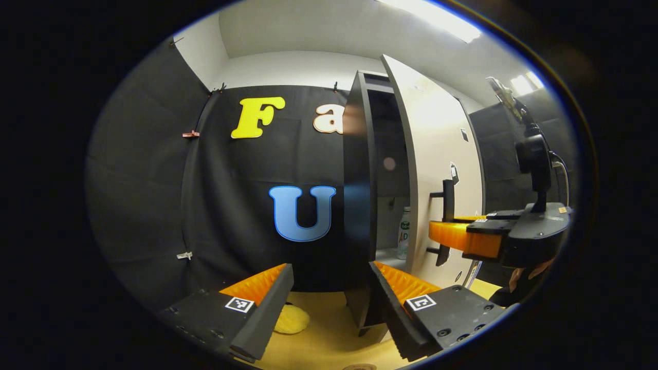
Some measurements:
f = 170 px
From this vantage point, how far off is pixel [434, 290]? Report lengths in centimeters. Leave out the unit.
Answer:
7.3
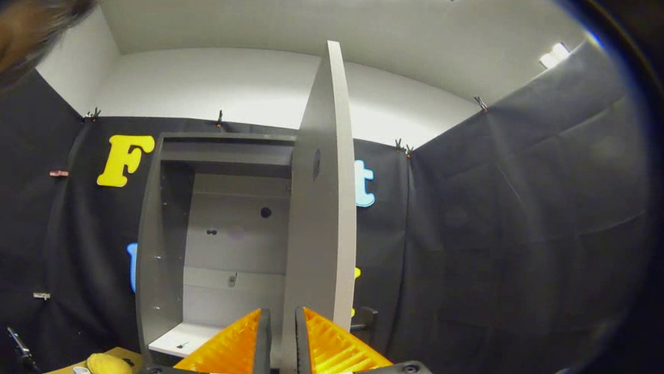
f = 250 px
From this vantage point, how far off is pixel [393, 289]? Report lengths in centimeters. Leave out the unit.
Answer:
99.5
